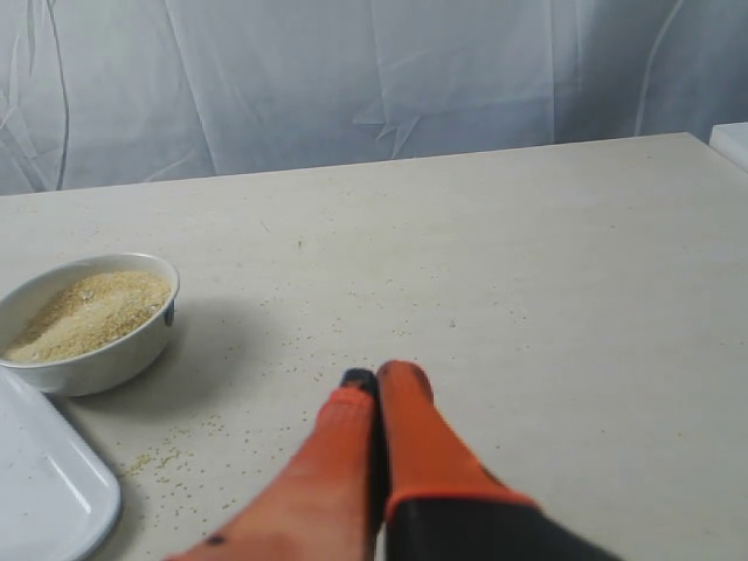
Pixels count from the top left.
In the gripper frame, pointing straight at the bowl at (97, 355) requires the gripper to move down.
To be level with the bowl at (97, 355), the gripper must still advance 19.6 cm.
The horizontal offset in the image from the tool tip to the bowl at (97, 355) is 15.9 cm left.
